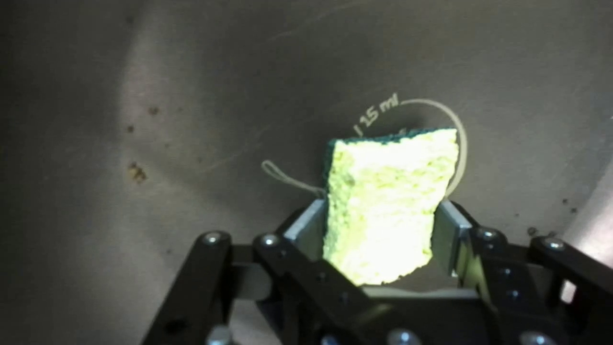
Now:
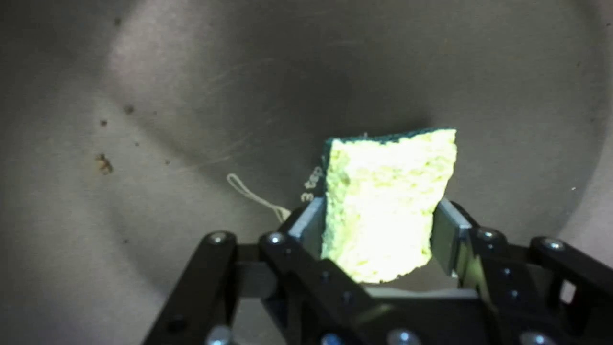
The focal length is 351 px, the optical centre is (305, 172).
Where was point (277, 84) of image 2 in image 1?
[296, 60]
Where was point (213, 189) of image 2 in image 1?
[248, 180]
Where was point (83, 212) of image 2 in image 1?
[122, 224]
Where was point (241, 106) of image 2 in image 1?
[264, 89]
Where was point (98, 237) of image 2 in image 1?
[141, 249]
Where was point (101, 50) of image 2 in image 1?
[120, 53]
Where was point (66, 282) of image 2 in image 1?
[114, 301]
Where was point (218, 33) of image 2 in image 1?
[232, 17]
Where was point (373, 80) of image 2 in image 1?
[392, 41]
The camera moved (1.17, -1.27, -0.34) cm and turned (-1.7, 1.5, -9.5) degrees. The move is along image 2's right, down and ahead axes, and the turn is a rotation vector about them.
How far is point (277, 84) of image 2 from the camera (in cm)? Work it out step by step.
Match in image 1: (296, 60)
Lens distortion: small
Corrected for the turn = (296, 60) rotated by (1.7, -1.5, 9.5) degrees = (306, 48)
Shift in y = 48 - 84 = -36 px
Pixels from centre = 48 - 172 = -124 px
Depth = (focal length · move down - pixels from centre · move ahead) / shift = (351 · (-1.27) - (-124) · (-0.34)) / (-36) = (-445.77 - 42.16) / (-36) = -487.93 / (-36) = 13.6 cm
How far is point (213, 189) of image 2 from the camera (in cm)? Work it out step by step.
Match in image 1: (248, 180)
Lens distortion: small
Corrected for the turn = (248, 180) rotated by (1.7, -1.5, 9.5) degrees = (239, 159)
Shift in y = 159 - 189 = -30 px
Pixels from centre = 159 - 172 = -13 px
Depth = (focal length · move down - pixels from centre · move ahead) / shift = (351 · (-1.27) - (-13) · (-0.34)) / (-30) = (-445.77 - 4.42) / (-30) = -450.19 / (-30) = 15.0 cm
